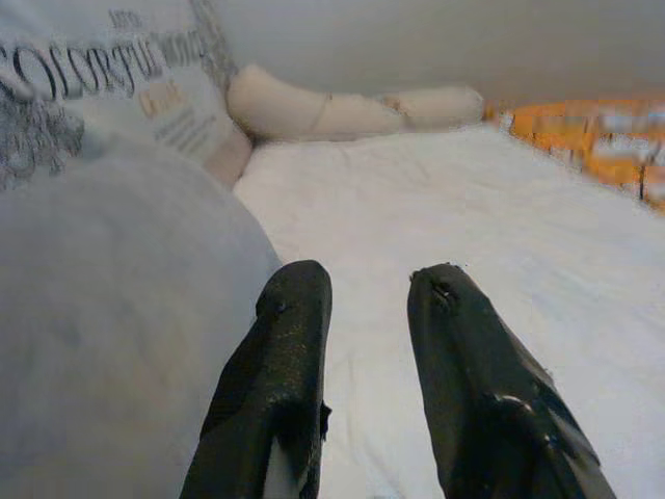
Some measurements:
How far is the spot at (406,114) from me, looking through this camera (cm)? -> Estimated at 118.7 cm.
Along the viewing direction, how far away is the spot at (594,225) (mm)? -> 641 mm from the camera.
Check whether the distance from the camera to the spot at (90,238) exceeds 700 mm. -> No.
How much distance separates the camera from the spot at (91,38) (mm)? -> Somewhere near 560 mm.
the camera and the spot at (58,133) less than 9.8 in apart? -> No.
